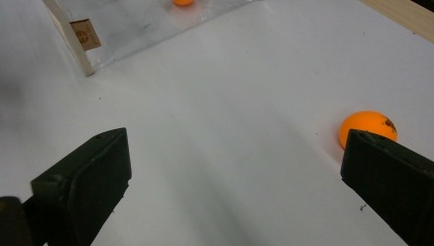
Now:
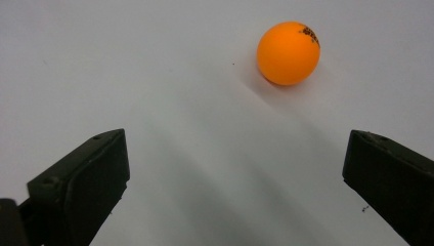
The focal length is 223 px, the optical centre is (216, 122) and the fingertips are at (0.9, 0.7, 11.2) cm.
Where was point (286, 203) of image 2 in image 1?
out of view
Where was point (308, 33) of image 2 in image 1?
[389, 124]
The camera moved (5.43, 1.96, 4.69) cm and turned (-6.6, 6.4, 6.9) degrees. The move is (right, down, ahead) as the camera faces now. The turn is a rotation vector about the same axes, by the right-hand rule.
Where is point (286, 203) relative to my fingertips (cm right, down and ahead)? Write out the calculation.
Match in image 1: out of view, so can't triangulate
Estimated depth ~ 12.7 cm
Right of the camera = (x - centre x) * depth / focal length = (286 - 216) * 12.7 / 223 = 4.0 cm
Down from the camera = (y - centre y) * depth / focal length = (203 - 122) * 12.7 / 223 = 4.6 cm
Offset = (right, down, depth) - fingertips = (4.0, 4.6, 12.7) - (0.9, 0.7, 11.2) = (3.1, 3.9, 1.5) cm
Between the fingers? no
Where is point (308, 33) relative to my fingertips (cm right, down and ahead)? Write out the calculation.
Match in image 1: (389, 124)
Lens distortion: small
With the camera's turn undone = (389, 124) rotated by (6.6, -6.4, -6.9) degrees = (351, 81)
Parallax in y = 81 - 33 = 48 px
Pixels from centre = 81 - 122 = -41 px
Depth = (focal length * move down - pixels from centre * move ahead) / parallax = (223 * 1.96 - (-41) * 4.69) / 48 = (437.08 - (-192.29)) / 48 = 629.37 / 48 = 13.1 cm
Right of the camera = (x - centre x) * depth / focal length = (308 - 216) * 13.1 / 223 = 5.4 cm
Down from the camera = (y - centre y) * depth / focal length = (33 - 122) * 13.1 / 223 = -5.2 cm
Offset = (right, down, depth) - fingertips = (5.4, -5.2, 13.1) - (0.9, 0.7, 11.2) = (4.5, -5.9, 1.9) cm
Between the fingers? no
